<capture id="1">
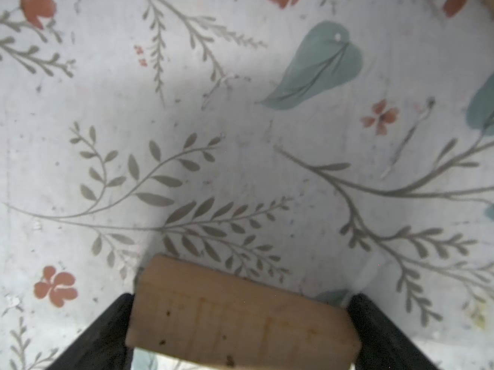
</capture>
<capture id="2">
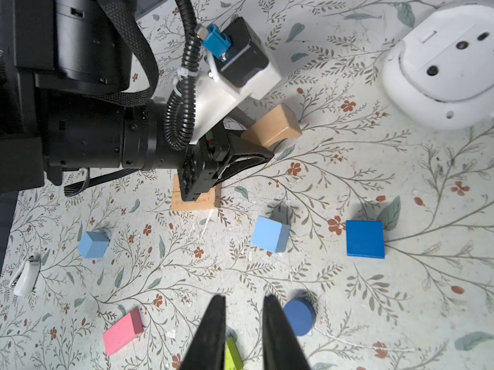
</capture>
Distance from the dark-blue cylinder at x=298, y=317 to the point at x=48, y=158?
0.248 m

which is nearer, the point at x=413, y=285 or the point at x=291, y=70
the point at x=413, y=285

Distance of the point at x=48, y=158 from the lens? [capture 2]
0.175 m

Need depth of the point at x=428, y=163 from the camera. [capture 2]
0.239 m

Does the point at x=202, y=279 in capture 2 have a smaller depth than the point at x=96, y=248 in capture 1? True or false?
false

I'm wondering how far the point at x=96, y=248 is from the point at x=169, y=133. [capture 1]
0.050 m

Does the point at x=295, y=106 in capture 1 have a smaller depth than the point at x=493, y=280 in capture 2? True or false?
true

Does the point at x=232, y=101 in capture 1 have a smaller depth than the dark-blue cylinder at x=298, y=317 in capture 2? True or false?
true

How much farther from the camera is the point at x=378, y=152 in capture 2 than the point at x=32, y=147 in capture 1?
0.175 m

